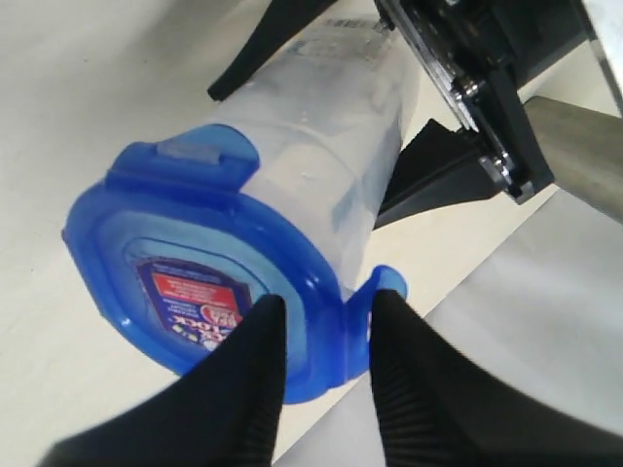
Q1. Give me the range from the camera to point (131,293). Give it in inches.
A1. 5.7 inches

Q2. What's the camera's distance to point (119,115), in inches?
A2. 8.0 inches

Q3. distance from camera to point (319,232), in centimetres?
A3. 13.4 centimetres

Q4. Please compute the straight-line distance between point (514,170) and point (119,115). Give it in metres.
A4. 0.177 metres

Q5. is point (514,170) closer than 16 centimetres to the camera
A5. No

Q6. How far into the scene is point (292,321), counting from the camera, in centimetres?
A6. 12.9 centimetres

